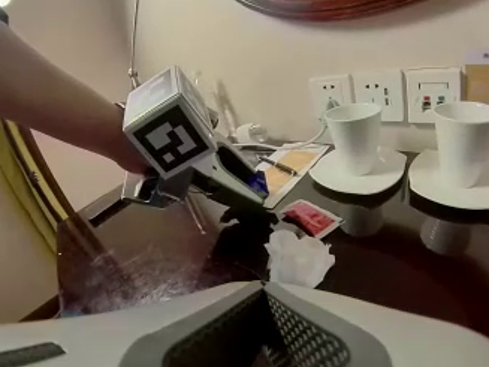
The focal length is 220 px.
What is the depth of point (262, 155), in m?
0.512
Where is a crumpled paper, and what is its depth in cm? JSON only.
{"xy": [298, 258], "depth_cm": 21.0}
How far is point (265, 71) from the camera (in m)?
0.518
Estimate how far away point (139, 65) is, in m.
0.979
